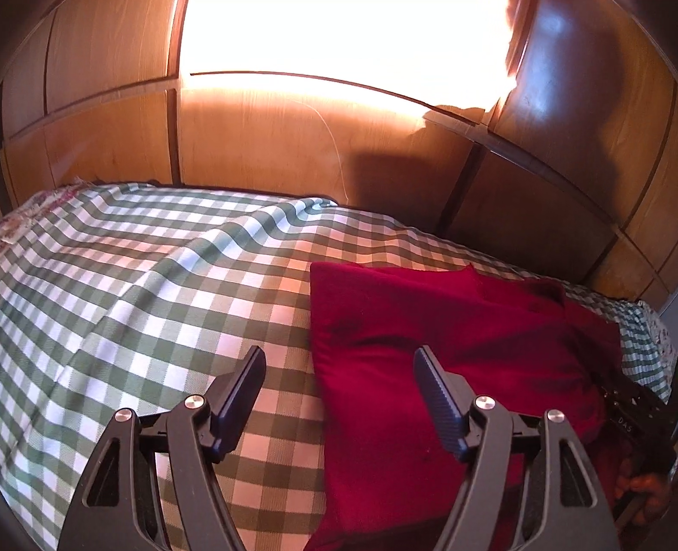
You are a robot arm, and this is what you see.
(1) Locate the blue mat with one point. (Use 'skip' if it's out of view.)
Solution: skip
(2) Point to the green-and-white checked cloth, then give the depth in centimetres. (Use 'skip' if it's out of view.)
Solution: (146, 276), 15.7 centimetres
(3) Give the pixel coordinates of the dark red garment. (Use 'skip' if it's out of view.)
Solution: (446, 315)
(4) Please tell me whether point (335, 314) or point (446, 214) is farther from the camera.
Solution: Point (446, 214)
